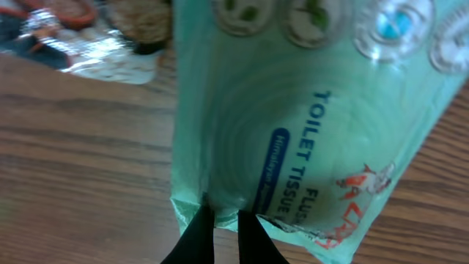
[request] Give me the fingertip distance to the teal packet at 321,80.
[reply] approximately 2.4 inches
